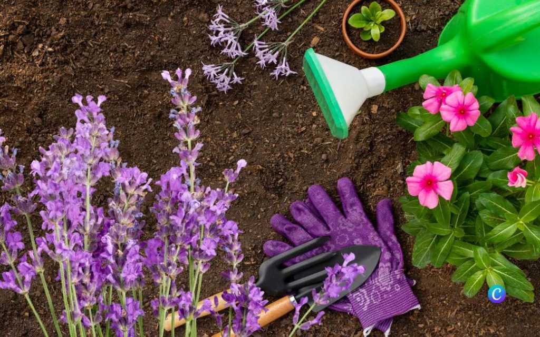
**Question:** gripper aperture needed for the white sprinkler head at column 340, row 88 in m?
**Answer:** ~0.096 meters

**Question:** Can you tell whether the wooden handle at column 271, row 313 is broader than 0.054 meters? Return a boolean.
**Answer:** false

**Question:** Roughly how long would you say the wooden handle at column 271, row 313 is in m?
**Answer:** ~0.126 meters

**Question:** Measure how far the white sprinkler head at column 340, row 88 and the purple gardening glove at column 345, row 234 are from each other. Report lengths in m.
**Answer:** ~0.297 meters

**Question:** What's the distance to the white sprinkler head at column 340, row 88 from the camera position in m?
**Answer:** ~0.900 meters

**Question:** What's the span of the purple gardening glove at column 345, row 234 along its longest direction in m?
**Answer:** ~0.233 meters

